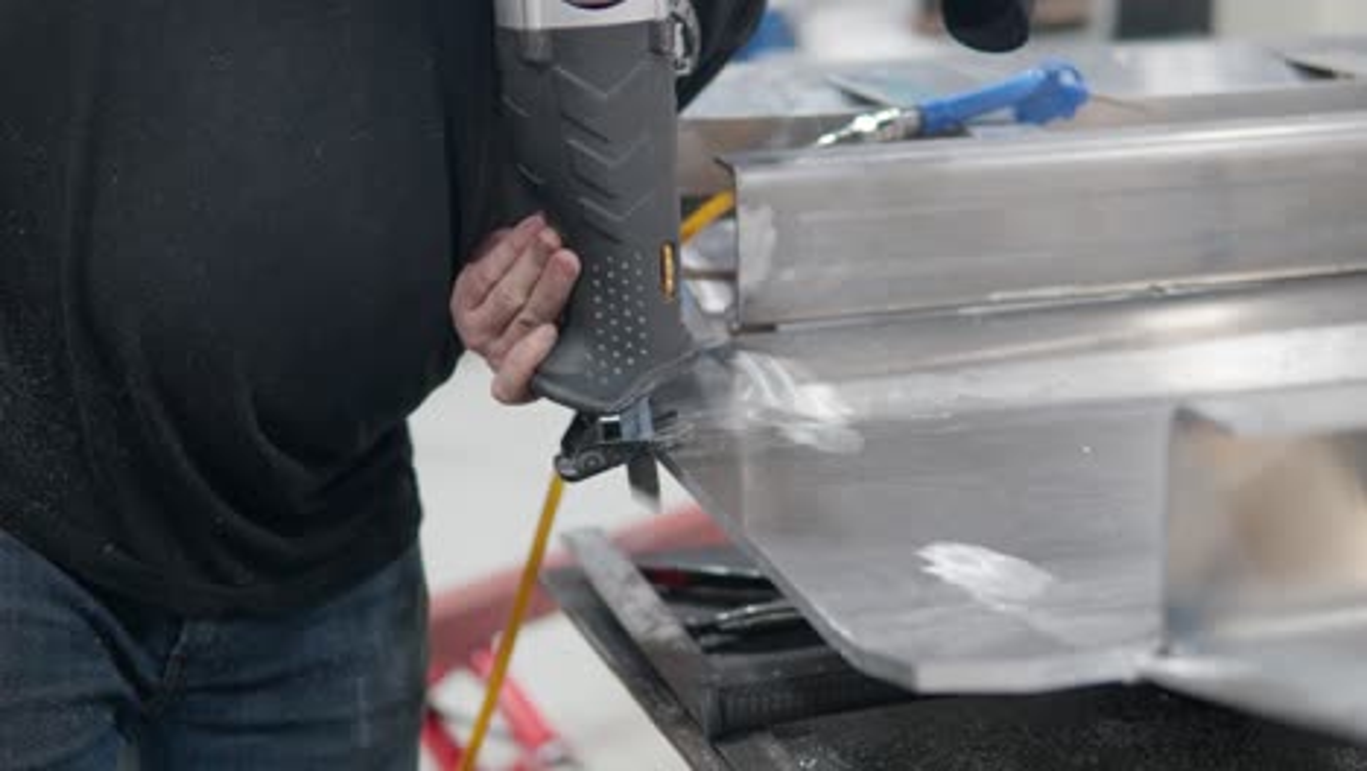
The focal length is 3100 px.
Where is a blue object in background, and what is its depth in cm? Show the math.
Location: (1012, 97)
Edge pixels: (921, 118), (1085, 83)
Span in pixels = √((1085 − 921)² + (118 − 83)²) = 168 px
Actual span ≈ 10.0 cm
Depth = focal length × actual span ÷ span in pixels = 3100 × 10.0 ÷ 168 = 184.5 cm
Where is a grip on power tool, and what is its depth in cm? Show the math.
Location: (603, 200)
Edge pixels: (585, 27), (626, 407)
Span in pixels = √((626 − 585)² + (407 − 27)²) = 382 px
Actual span ≈ 18.9 cm
Depth = focal length × actual span ÷ span in pixels = 3100 × 18.9 ÷ 382 = 153.4 cm
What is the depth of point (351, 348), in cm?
160.3
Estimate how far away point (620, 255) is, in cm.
153.8
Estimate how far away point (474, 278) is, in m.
1.60
